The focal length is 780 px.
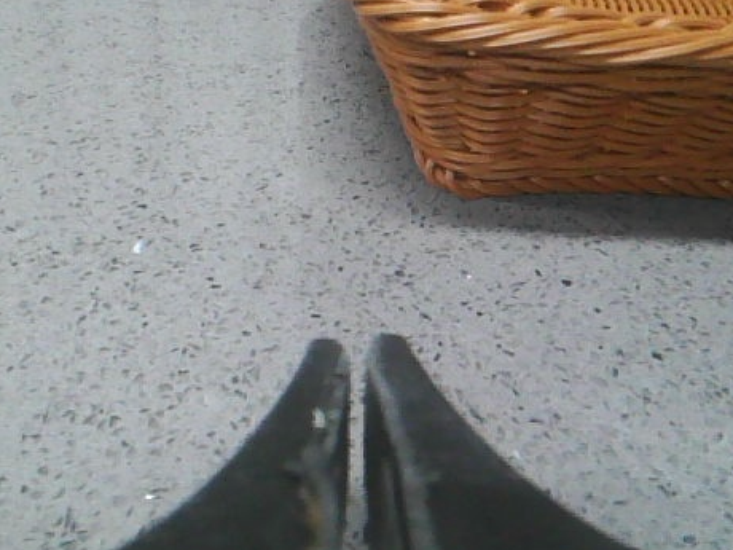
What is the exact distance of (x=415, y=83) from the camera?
207 mm

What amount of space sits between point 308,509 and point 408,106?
0.172 m

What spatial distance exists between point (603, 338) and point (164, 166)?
134 mm

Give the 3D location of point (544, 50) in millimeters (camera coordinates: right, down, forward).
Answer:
(41, -51, 176)

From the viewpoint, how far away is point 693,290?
21.4cm

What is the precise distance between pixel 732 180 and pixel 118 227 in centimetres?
17.9

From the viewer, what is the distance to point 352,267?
20.7 cm

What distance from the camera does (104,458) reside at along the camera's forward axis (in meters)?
0.156

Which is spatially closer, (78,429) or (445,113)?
(78,429)

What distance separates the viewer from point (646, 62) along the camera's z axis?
178 mm

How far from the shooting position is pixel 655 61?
0.583 ft

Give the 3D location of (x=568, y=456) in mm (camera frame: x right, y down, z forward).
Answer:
(42, 37, 168)

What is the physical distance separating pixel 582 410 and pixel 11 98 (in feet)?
0.664

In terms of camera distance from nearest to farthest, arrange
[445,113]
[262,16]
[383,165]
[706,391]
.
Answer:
[706,391]
[445,113]
[383,165]
[262,16]

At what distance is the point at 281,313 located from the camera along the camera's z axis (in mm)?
192

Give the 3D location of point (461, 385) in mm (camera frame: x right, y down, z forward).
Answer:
(21, 25, 180)

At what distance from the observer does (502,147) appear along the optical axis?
21.6 cm

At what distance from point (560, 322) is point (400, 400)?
118 mm

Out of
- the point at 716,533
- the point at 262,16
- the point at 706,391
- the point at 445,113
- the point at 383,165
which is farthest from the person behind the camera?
the point at 262,16

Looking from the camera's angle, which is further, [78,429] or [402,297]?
[402,297]

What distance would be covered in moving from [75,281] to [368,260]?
2.91 inches

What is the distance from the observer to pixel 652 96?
0.645 ft

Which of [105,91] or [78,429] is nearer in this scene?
[78,429]
